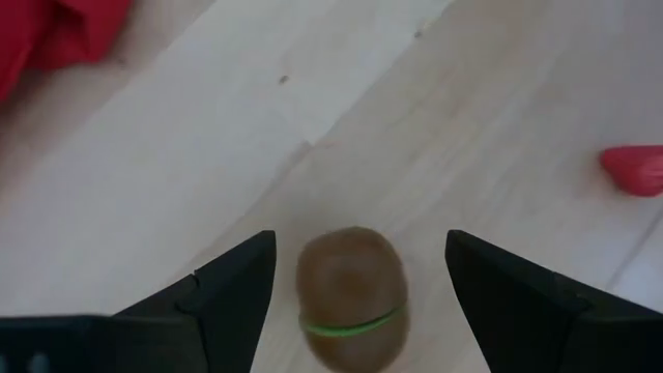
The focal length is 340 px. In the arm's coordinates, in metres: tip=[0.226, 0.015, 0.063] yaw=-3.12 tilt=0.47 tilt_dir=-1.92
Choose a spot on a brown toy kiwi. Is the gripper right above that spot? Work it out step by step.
Brown toy kiwi: at (350, 276)
Going straight down, the gripper lands at: (328, 236)
Gap right in the image ≈ 0.003 m
Gap up in the image ≈ -0.014 m
Image right, in the arm's axes = (cos(yaw), sin(yaw)) = (cos(-3.12), sin(-3.12)) = (-1.000, -0.022)
Image up, in the arm's axes = (-sin(yaw), cos(yaw)) = (0.022, -1.000)
Move = gap right · image right + gap up · image up = 0.003 · (-1.000, -0.022) + (-0.014) · (0.022, -1.000) = (-0.003, 0.014) m
Target = tip + move = (0.226, 0.015) + (-0.003, 0.014) = (0.223, 0.029) m
Length of the move = √((-0.003)² + 0.014²) = 0.014 m
Lined up (within 0.02 m)? 0.014 < 0.02, so yes
